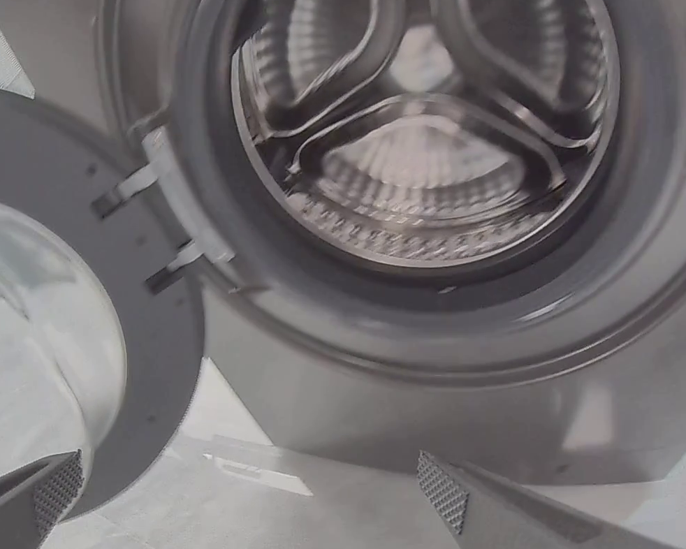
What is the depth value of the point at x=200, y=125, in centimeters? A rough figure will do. It's roughly 24 cm from the lens.
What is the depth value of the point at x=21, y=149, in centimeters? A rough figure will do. It's roughly 18 cm from the lens.
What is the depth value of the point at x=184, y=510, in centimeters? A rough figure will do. It's roughly 52 cm from the lens.
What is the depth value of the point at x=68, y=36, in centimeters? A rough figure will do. It's roughly 20 cm from the lens.
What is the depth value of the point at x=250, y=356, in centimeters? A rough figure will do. It's roughly 41 cm from the lens.
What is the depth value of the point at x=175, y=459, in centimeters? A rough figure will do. It's roughly 61 cm from the lens.
